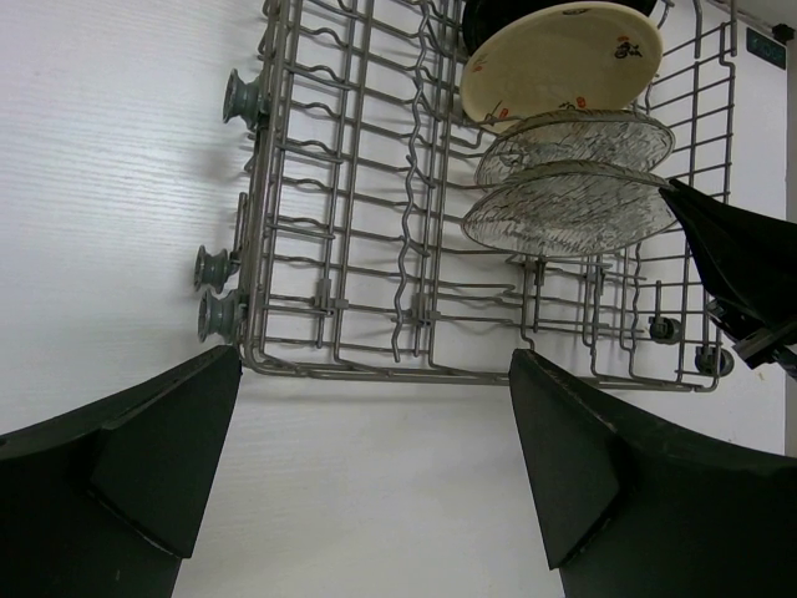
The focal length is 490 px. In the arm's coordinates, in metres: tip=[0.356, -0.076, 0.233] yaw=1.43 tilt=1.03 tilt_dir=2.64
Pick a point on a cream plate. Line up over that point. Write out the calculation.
Cream plate: pixel (579, 55)
Where the gripper would land: (226, 339)
Gap right in the image ≈ 0.240 m
Gap up in the image ≈ 0.219 m
Image right, in the arm's axes = (cos(yaw), sin(yaw)) = (cos(1.43), sin(1.43)) = (0.140, 0.990)
Image up, in the arm's axes = (-sin(yaw), cos(yaw)) = (-0.990, 0.140)
Move = gap right * image right + gap up * image up = 0.240 * (0.140, 0.990) + 0.219 * (-0.990, 0.140) = (-0.183, 0.268) m
Goal = tip + move = (0.356, -0.076) + (-0.183, 0.268) = (0.173, 0.192) m
Distance to move = sqrt((-0.183)^2 + 0.268^2) = 0.325 m
Lined up before moving (within 0.02 m)? 0.325 >= 0.02, so no
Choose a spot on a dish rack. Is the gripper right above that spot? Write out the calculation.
Dish rack: pixel (364, 285)
Where the gripper would land: (226, 339)
Gap right in the image ≈ 0.105 m
Gap up in the image ≈ 0.041 m
Image right, in the arm's axes = (cos(yaw), sin(yaw)) = (cos(1.43), sin(1.43)) = (0.140, 0.990)
Image up, in the arm's axes = (-sin(yaw), cos(yaw)) = (-0.990, 0.140)
Move = gap right * image right + gap up * image up = 0.105 * (0.140, 0.990) + 0.041 * (-0.990, 0.140) = (-0.026, 0.110) m
Goal = tip + move = (0.356, -0.076) + (-0.026, 0.110) = (0.330, 0.034) m
Distance to move = sqrt((-0.026)^2 + 0.110^2) = 0.113 m
Lined up (within 0.02 m)? 0.113 >= 0.02, so no
